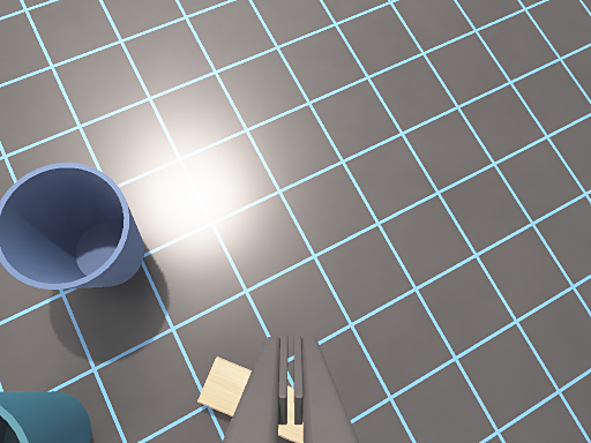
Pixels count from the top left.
**Question:** Compared with the surface at (132, 234), is the cup at (68, 230) closer to the camera? (yes/no)
**Answer:** No.

**Question:** What is the distance between the camera and the surface at (245, 338)? (Unit: cm) Reply in plain English.
**Answer:** 32.7 cm.

**Question:** Looking at this photo, is the surface at (479, 7) or the surface at (49, 299) farther from where the picture was taken? Reply in plain English.
**Answer:** The surface at (479, 7) is deeper.

**Question:** What's the z-distance of the surface at (128, 243) from the camera? (Unit: cm) Reply in plain English.
**Answer:** Close to 26.1 cm.

**Question:** Judge whether the surface at (563, 0) lies more than 100 cm away from the camera. (yes/no)
**Answer:** No.

**Question:** The surface at (284, 271) — depth? (Unit: cm) Reply in plain English.
**Answer:** Looks like 34.2 cm.

**Question:** Roughly how far is the surface at (284, 271) from the cup at (68, 230) in the actual scene? (Unit: cm) Reply in plain English.
**Answer:** Approximately 15.4 cm.

